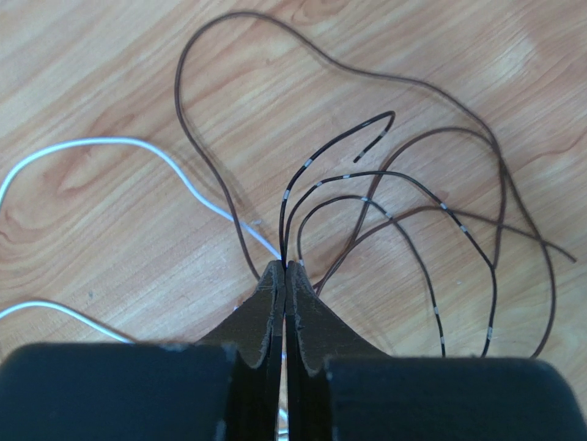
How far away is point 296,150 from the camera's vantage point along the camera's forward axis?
0.174m

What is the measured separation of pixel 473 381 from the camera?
0.103ft

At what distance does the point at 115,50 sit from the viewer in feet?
0.547

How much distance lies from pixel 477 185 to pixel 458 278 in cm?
4.3

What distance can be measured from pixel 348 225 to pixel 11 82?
15.8cm

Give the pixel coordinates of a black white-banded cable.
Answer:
[347,134]

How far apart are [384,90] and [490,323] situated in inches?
4.63

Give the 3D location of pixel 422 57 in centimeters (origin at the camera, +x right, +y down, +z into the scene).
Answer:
(5.5, -6.9, 17.0)

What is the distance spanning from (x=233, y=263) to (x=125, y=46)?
0.342ft

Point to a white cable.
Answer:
[95,141]

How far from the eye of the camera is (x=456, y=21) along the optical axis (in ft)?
0.551

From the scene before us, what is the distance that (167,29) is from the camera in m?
0.166

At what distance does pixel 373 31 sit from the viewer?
168mm

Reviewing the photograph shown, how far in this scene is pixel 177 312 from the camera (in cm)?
18.2

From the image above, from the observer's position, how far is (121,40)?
0.545 ft

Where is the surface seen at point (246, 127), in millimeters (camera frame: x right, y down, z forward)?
(-21, -40, 172)
